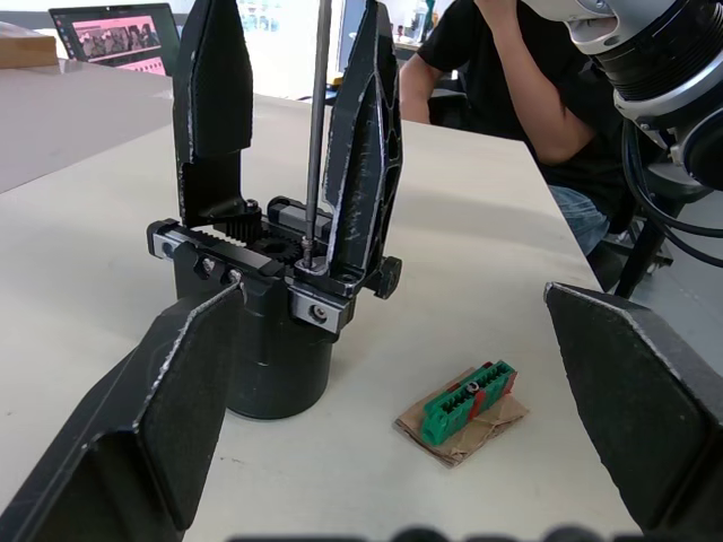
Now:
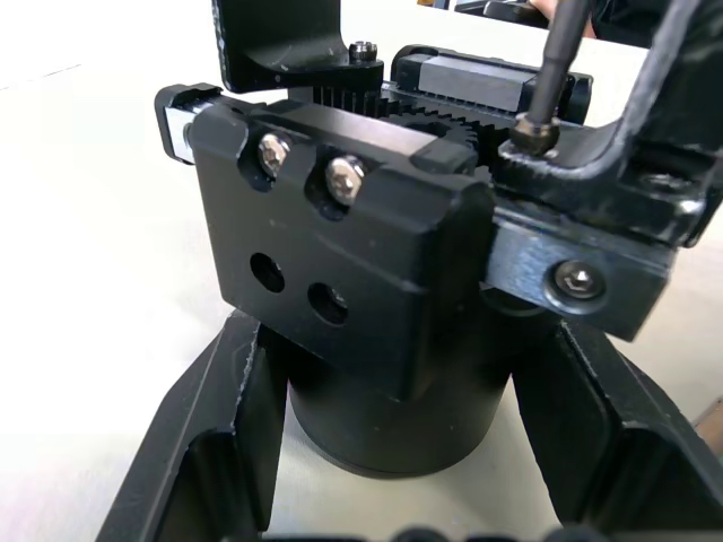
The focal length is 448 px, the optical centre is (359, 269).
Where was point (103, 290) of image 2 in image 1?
[99, 339]
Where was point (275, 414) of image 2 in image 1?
on the gripper
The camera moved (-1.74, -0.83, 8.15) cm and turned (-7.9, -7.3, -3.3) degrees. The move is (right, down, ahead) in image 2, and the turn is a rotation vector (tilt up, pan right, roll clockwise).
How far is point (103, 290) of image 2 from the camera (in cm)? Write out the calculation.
Same point in image 1: (99, 339)
Lens distortion: small
With the camera's turn undone = (99, 339) rotated by (7.9, 7.3, 3.3) degrees = (171, 262)
Disparity in x = 171 - 103 = 68 px
Pixels from centre = 171 - 359 = -188 px
Depth = (focal length * move right - pixels from centre * move ahead) / disparity = (448 * (-1.74) - (-188) * 8.15) / 68 = (-779.52 - (-1532.2)) / 68 = 752.68 / 68 = 11.1 cm
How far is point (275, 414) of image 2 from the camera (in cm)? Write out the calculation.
Same point in image 1: it moves with the camera, so can't triangulate
Depth by eye ≈ 7.3 cm
